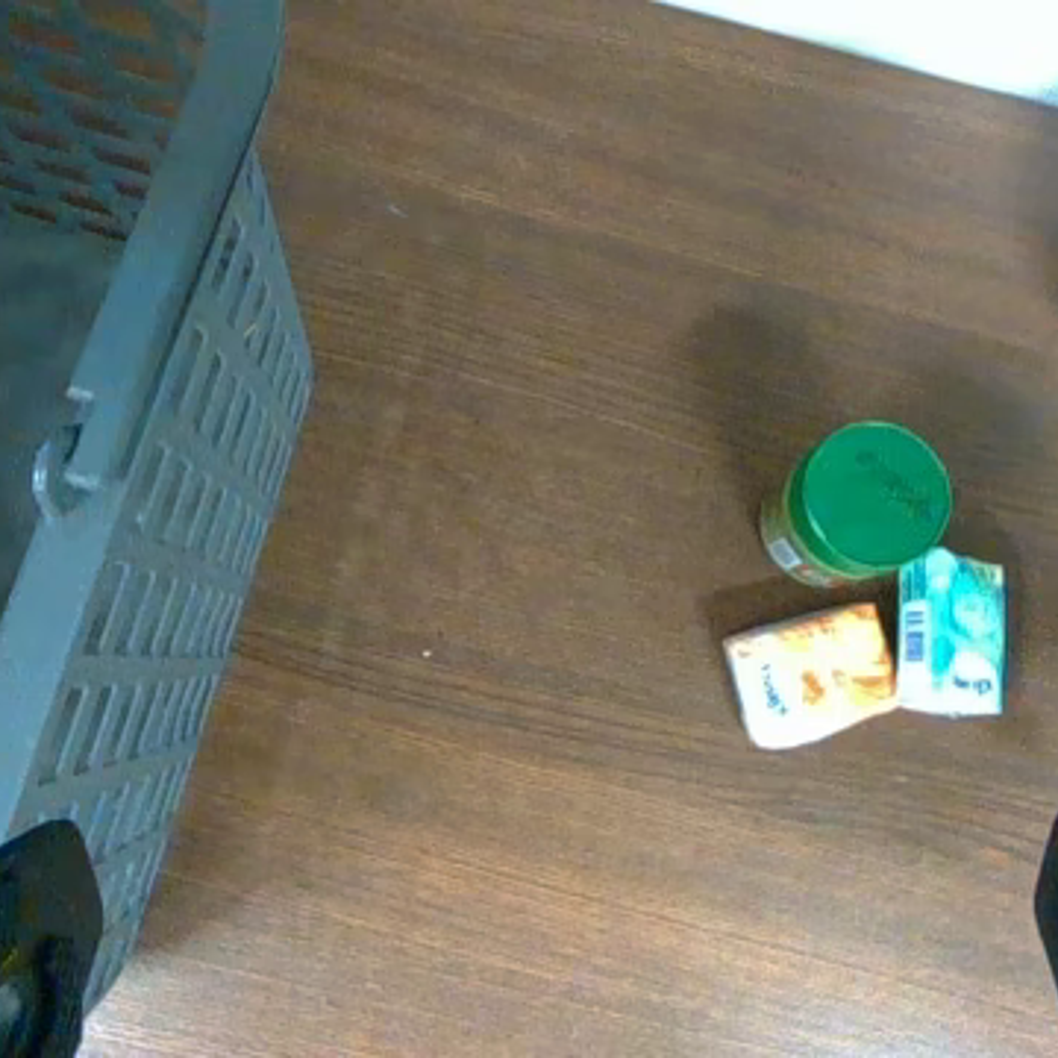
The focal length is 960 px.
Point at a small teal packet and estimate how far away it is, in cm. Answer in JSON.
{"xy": [947, 586], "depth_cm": 45.8}
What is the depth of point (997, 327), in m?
0.530
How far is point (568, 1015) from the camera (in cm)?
45.8
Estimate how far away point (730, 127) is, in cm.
54.1
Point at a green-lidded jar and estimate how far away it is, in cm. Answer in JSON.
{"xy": [856, 512], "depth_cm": 42.0}
